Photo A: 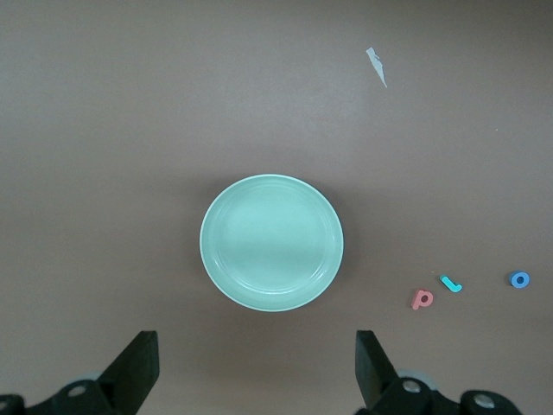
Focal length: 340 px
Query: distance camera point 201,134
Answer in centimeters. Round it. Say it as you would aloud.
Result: forty-six centimetres
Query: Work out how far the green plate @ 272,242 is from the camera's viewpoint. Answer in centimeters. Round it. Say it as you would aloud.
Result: forty-eight centimetres
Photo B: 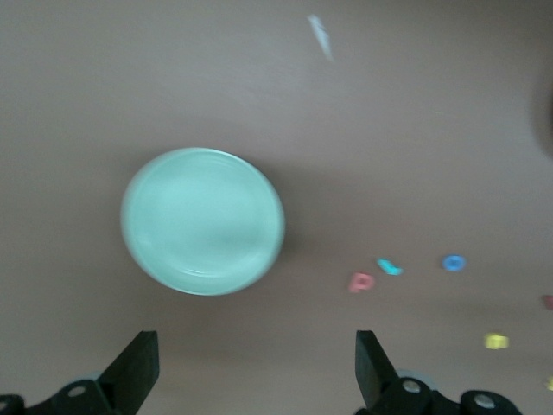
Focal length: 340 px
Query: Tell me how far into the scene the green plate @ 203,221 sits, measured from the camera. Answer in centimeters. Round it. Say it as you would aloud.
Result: forty-five centimetres
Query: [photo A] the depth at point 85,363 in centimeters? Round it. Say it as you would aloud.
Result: fifty-four centimetres
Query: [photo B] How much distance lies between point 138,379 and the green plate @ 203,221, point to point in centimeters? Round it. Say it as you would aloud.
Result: thirty-three centimetres
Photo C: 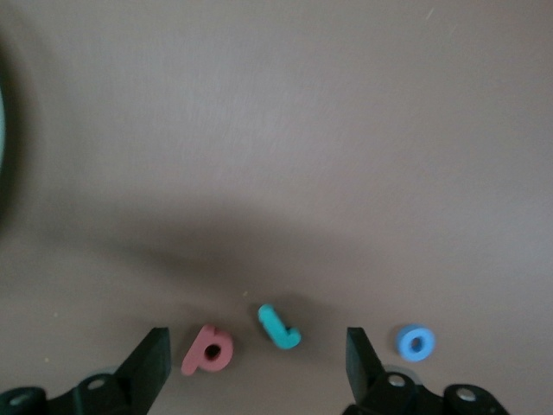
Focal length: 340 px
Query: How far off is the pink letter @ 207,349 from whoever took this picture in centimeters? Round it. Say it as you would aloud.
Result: twenty-two centimetres
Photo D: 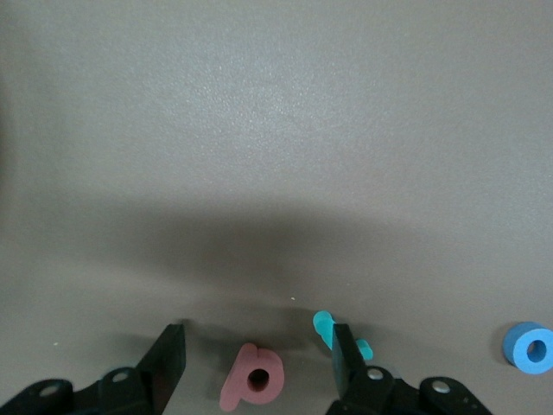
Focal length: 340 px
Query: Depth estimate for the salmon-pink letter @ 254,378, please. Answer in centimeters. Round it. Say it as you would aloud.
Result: seventeen centimetres
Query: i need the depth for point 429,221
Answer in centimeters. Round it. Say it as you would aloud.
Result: sixteen centimetres
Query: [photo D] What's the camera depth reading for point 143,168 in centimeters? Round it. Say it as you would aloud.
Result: fifteen centimetres
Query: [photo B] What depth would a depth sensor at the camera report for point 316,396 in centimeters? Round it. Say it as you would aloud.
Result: fifty-five centimetres
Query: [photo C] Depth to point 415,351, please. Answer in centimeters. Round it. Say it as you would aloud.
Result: twenty-three centimetres
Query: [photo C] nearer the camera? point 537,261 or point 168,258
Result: point 168,258
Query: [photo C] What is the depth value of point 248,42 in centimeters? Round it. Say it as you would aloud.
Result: twenty centimetres
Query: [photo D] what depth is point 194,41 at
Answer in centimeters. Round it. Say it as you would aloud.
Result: fourteen centimetres
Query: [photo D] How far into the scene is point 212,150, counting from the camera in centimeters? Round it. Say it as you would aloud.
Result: fifteen centimetres
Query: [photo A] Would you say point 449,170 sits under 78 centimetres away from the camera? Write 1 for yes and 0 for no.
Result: 1
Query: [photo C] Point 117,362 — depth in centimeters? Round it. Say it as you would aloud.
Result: twenty-one centimetres
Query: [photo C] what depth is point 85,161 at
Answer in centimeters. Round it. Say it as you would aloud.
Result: nineteen centimetres
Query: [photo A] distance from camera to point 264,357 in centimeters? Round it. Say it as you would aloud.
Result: fifty-three centimetres
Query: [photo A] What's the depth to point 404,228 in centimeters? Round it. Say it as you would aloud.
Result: forty-eight centimetres
